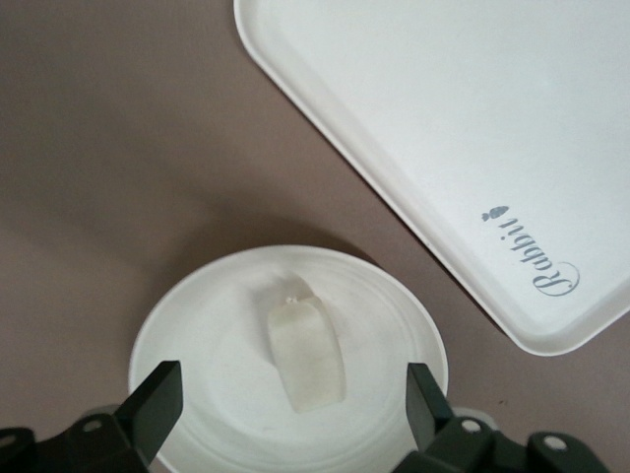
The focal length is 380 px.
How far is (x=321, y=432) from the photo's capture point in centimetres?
27.4

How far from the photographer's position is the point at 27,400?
26.1 cm

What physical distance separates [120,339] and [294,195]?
151 mm

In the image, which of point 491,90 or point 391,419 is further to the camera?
point 391,419

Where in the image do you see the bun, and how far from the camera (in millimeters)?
(308, 356), 223 millimeters

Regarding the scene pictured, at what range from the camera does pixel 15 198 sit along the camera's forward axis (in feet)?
0.722

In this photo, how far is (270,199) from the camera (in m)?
0.228

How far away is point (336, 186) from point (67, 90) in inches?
6.14

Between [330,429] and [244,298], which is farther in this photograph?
[330,429]

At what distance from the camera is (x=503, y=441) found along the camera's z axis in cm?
10.3

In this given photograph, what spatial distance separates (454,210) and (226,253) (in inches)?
5.59

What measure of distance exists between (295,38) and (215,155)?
7.6 centimetres

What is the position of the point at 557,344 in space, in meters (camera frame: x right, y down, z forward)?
(0.165, 0.072, 0.261)

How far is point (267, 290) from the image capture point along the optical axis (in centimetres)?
23.6

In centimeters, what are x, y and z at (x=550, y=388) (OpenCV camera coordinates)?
(17.1, 10.9, 27.8)

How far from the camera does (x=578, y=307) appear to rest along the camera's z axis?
25.7 cm

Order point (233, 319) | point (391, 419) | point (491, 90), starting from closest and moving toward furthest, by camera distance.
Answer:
point (491, 90) < point (233, 319) < point (391, 419)

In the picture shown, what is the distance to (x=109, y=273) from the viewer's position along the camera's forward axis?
0.237 m
